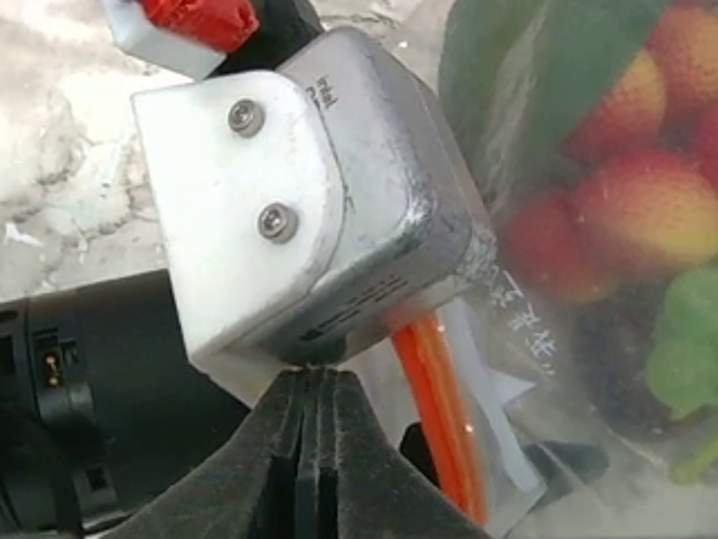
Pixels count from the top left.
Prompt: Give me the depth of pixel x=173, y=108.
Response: around 14.2 cm

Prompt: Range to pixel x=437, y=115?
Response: around 14.8 cm

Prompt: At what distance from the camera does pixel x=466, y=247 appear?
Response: around 14.0 cm

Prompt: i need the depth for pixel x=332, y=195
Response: around 12.6 cm

